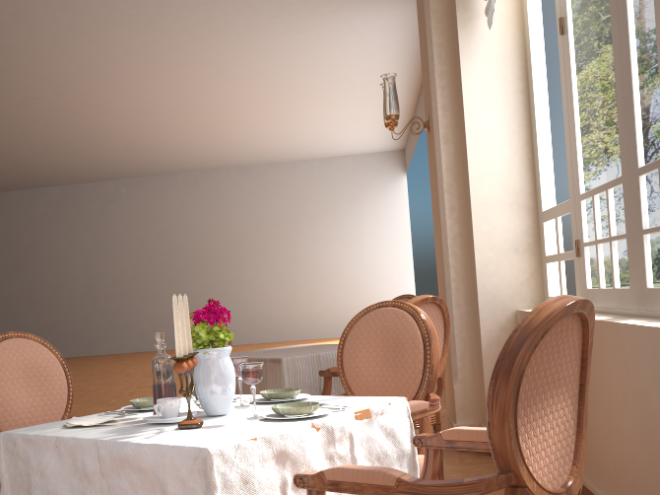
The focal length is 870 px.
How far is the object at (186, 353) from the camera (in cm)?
208.4
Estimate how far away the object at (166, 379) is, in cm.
231.2
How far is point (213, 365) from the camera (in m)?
2.201
